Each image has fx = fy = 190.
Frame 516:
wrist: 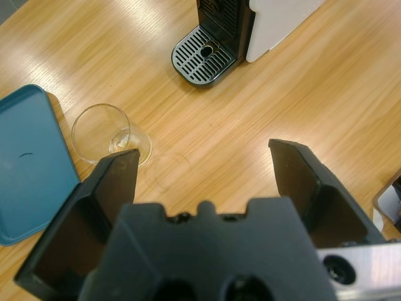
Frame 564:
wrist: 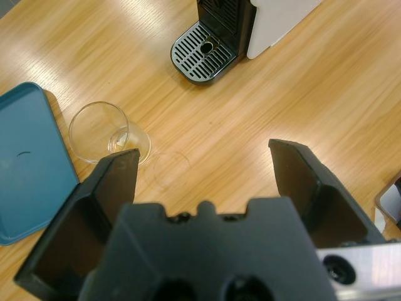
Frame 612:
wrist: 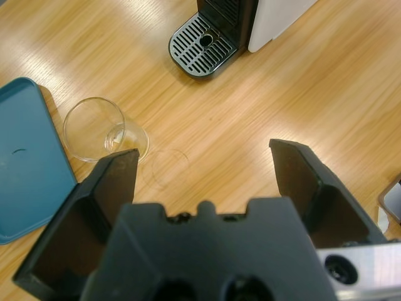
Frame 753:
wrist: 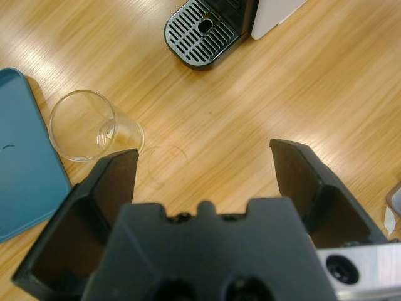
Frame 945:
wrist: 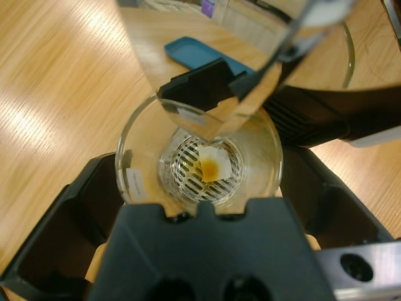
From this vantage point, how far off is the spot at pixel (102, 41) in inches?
8.0 inches.

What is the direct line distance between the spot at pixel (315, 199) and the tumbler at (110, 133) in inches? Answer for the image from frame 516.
11.7 inches.

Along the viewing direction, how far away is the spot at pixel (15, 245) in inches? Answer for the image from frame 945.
7.3 inches.

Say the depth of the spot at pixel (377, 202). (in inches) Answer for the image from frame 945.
6.7 inches.

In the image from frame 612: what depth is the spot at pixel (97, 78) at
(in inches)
11.4 inches.

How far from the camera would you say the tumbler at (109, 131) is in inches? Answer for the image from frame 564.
11.4 inches.

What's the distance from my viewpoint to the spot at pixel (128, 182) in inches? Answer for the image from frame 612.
4.1 inches.

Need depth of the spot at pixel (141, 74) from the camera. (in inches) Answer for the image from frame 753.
10.3 inches.

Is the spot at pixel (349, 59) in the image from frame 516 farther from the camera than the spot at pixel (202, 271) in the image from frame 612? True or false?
True.

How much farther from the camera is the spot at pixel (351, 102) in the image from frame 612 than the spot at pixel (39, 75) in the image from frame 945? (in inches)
2.4 inches.

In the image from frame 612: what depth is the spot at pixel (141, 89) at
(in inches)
11.2 inches.

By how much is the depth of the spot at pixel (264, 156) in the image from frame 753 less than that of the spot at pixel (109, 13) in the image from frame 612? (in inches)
1.9 inches.

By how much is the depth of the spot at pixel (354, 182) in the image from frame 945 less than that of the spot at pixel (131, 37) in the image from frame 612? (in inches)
4.6 inches.

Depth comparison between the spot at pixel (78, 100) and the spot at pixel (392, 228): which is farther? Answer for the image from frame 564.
The spot at pixel (78, 100).

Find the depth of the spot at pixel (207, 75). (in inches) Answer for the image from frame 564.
10.5 inches.

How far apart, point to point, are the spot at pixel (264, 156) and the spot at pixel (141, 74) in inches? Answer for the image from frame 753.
8.1 inches.

